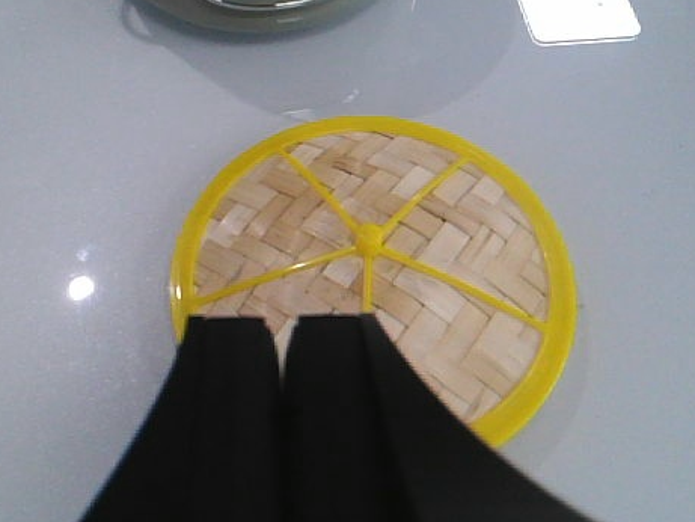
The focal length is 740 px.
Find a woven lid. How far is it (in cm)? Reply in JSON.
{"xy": [388, 218], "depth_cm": 40.9}
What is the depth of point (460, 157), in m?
0.450
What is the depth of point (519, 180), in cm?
44.4
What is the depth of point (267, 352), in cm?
10.5
